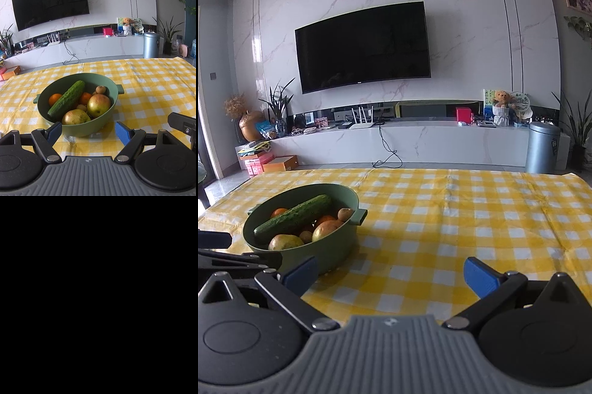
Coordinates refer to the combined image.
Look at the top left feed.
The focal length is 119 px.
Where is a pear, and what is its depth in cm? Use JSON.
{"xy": [76, 117], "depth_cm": 24.3}
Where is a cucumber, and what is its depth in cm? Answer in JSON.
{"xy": [66, 99], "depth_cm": 28.0}
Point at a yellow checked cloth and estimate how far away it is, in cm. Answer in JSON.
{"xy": [159, 88], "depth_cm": 38.1}
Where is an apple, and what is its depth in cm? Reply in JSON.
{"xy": [99, 105], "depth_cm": 27.6}
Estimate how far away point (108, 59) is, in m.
1.678
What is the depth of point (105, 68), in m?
0.542
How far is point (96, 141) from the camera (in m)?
0.261
